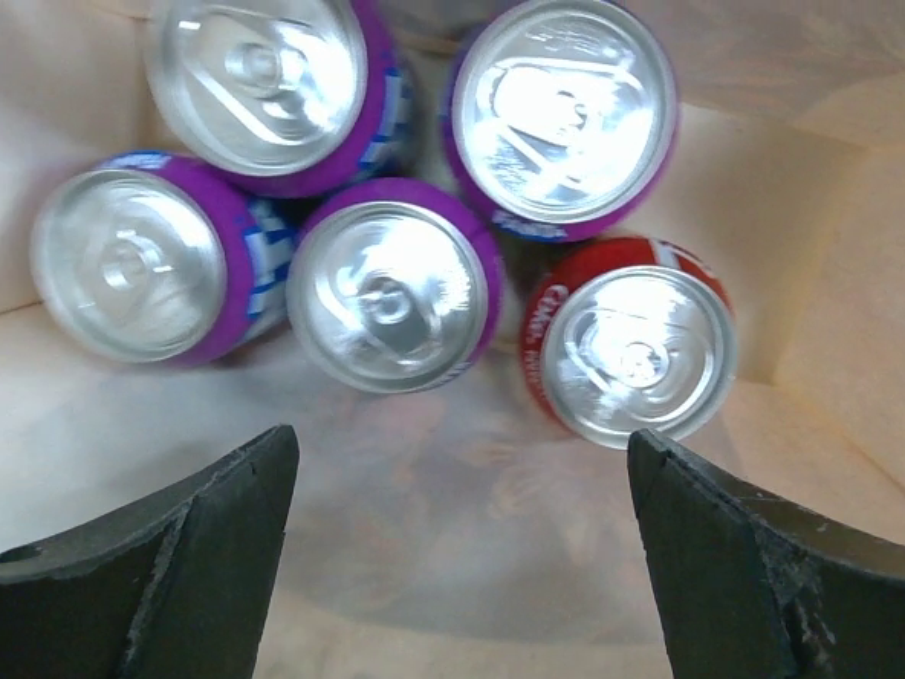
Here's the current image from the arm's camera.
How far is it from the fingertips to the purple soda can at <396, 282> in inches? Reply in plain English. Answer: Straight-line range from the fingertips to the purple soda can at <396, 282>: 1.9in.
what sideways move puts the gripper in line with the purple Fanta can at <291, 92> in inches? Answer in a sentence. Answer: To line the gripper up with the purple Fanta can at <291, 92>, it needs to move 1.8in to the left.
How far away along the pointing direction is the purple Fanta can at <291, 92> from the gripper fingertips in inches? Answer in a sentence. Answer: Measured along the approach axis, the fingertips are short of the purple Fanta can at <291, 92> by 2.8in.
